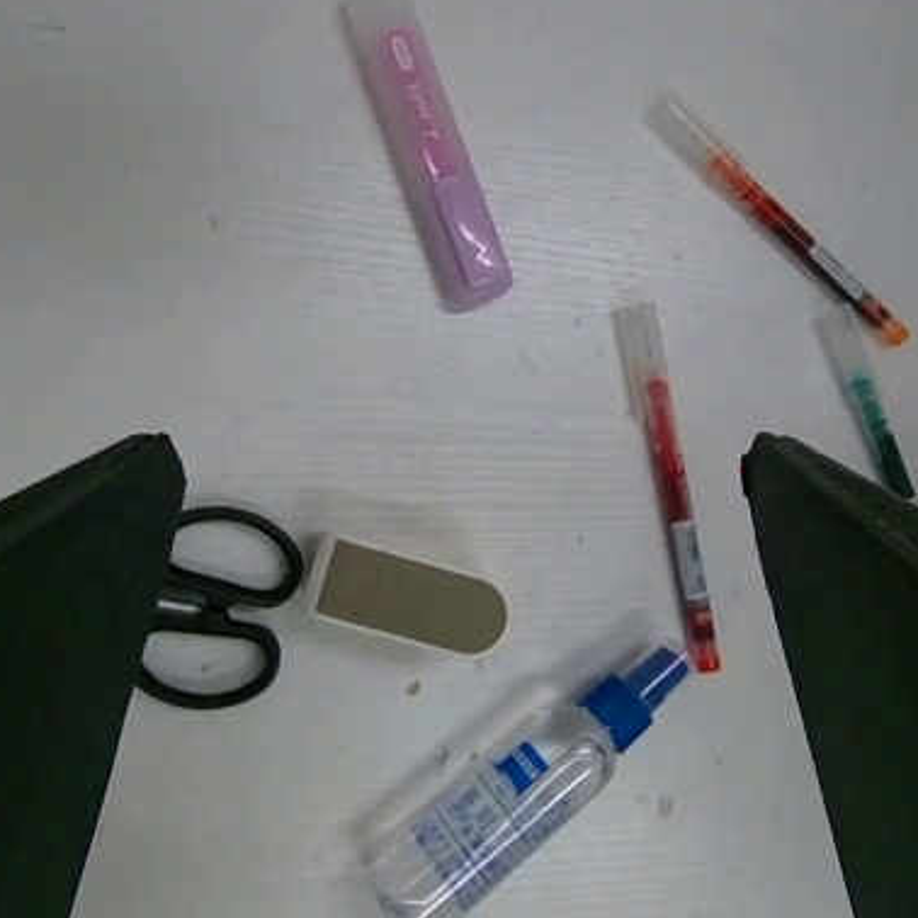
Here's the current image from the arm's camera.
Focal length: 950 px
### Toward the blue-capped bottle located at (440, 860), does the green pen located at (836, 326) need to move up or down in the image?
Down.

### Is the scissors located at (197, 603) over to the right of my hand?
No.

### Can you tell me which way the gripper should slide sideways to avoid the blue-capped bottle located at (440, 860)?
Right.

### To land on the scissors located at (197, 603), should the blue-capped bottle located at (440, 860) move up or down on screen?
Up.

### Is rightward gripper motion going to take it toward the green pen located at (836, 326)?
Yes.

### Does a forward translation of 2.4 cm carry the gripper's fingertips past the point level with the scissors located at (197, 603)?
No.

